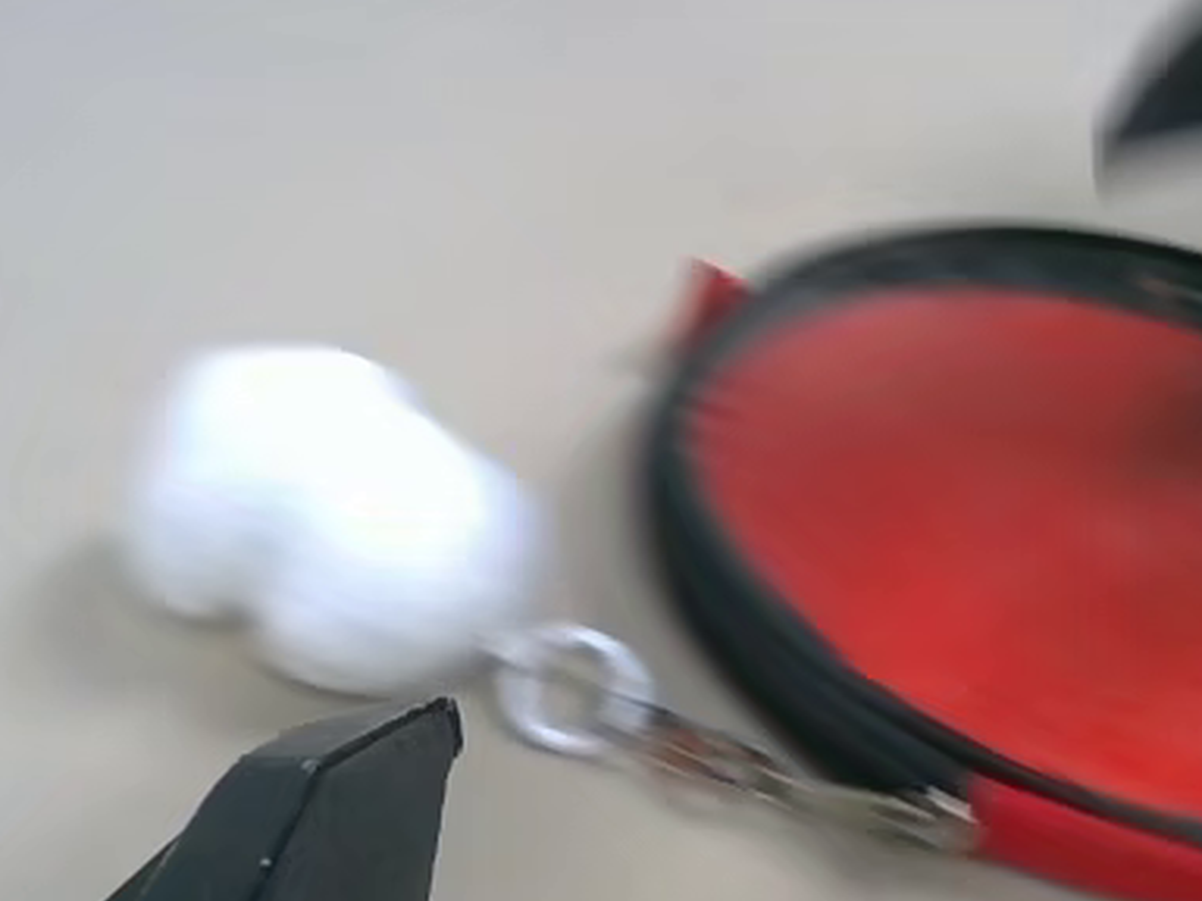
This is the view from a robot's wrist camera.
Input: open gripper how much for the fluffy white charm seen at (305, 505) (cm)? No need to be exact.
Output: 6 cm
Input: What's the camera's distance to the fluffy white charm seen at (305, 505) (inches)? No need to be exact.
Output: 7 in
